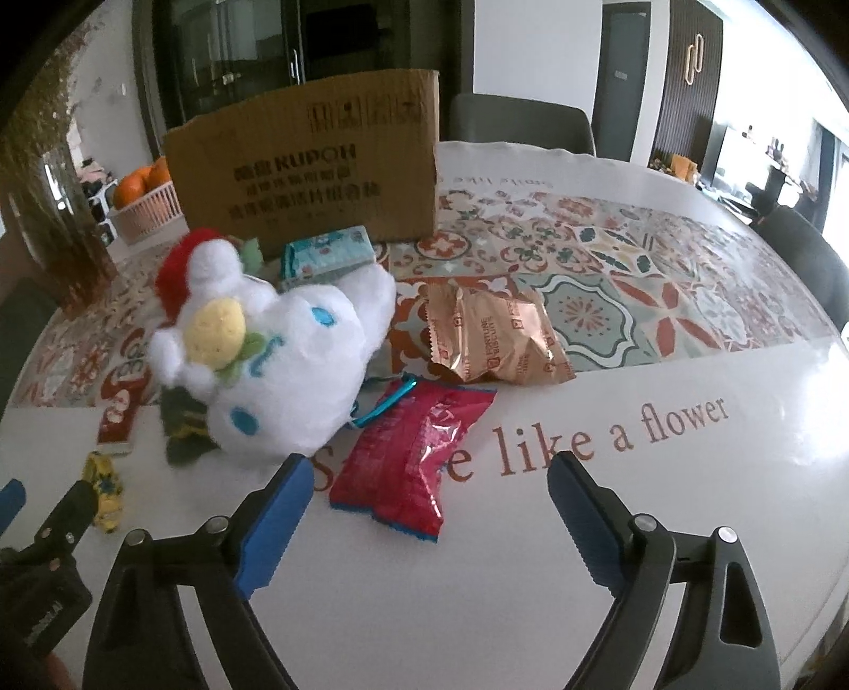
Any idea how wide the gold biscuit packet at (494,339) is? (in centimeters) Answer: 4.7 centimeters.
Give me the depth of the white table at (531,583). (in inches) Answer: 4.5 inches.
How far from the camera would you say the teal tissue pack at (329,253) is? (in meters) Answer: 0.221 meters.
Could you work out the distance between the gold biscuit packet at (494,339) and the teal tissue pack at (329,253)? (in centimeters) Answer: 13.8 centimeters.
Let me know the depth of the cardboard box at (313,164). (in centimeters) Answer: 20.6 centimeters.
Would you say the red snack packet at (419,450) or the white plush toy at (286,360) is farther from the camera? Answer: The red snack packet.
